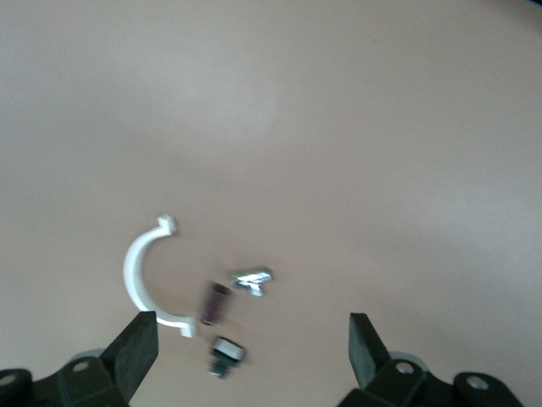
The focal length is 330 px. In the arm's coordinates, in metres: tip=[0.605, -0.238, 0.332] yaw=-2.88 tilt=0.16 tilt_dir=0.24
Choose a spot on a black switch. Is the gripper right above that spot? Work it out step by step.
Black switch: pixel (224, 354)
Going straight down, the gripper lands at: (302, 229)
Error right in the image ≈ -0.123 m
Error up in the image ≈ -0.198 m
Image right, in the arm's axes = (cos(yaw), sin(yaw)) = (cos(-2.88), sin(-2.88)) = (-0.966, -0.259)
Image up, in the arm's axes = (-sin(yaw), cos(yaw)) = (0.259, -0.966)
Move = error right × image right + error up × image up = -0.123 × (-0.966, -0.259) + (-0.198) × (0.259, -0.966) = (0.068, 0.223) m
Target = tip + move = (0.605, -0.238) + (0.068, 0.223) = (0.673, -0.015) m
Distance to move = √(0.068² + 0.223²) = 0.233 m
Lined up (within 0.02 m)? 0.233 ≥ 0.02, so no
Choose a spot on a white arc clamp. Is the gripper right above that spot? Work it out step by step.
White arc clamp: pixel (140, 275)
Going straight down, the gripper lands at: (302, 229)
Error right in the image ≈ -0.276 m
Error up in the image ≈ -0.081 m
Image right, in the arm's axes = (cos(yaw), sin(yaw)) = (cos(-2.88), sin(-2.88)) = (-0.966, -0.259)
Image up, in the arm's axes = (-sin(yaw), cos(yaw)) = (0.259, -0.966)
Move = error right × image right + error up × image up = -0.276 × (-0.966, -0.259) + (-0.081) × (0.259, -0.966) = (0.246, 0.150) m
Target = tip + move = (0.605, -0.238) + (0.246, 0.150) = (0.851, -0.088) m
Distance to move = √(0.246² + 0.150²) = 0.288 m
Lined up (within 0.02 m)? 0.288 ≥ 0.02, so no
